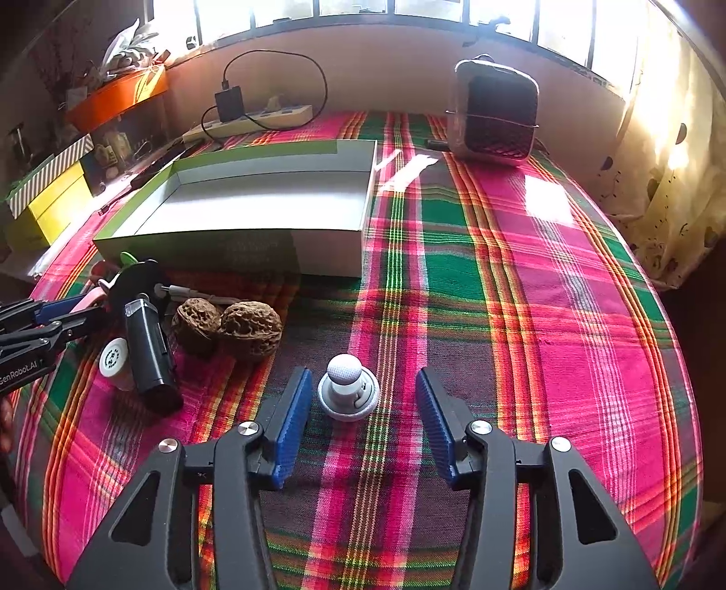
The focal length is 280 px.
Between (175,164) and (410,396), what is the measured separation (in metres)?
0.341

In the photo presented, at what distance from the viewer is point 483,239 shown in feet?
0.619

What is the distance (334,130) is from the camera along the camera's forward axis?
36.7cm

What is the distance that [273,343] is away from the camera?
12.8 centimetres

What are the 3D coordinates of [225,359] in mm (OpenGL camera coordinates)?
(-72, -29, -134)

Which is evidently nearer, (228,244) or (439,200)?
(228,244)

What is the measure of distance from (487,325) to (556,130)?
567mm

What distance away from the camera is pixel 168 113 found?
42.9 centimetres

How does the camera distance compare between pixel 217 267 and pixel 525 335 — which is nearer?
pixel 525 335

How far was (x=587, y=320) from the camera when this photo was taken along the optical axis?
145 millimetres

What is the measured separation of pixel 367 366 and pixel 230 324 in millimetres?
67

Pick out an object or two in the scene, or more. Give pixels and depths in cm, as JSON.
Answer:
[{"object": "walnuts", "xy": [232, 325], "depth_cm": 11.6}, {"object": "small heater", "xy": [495, 114], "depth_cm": 23.2}, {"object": "small white knob", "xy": [347, 386], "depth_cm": 10.5}]

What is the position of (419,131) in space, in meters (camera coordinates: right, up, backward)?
(0.091, 0.269, -0.367)

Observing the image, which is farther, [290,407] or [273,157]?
[273,157]

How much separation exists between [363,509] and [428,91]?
59.6 cm

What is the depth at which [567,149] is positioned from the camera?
41.5cm

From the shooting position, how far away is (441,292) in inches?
6.15

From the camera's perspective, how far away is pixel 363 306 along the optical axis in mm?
152
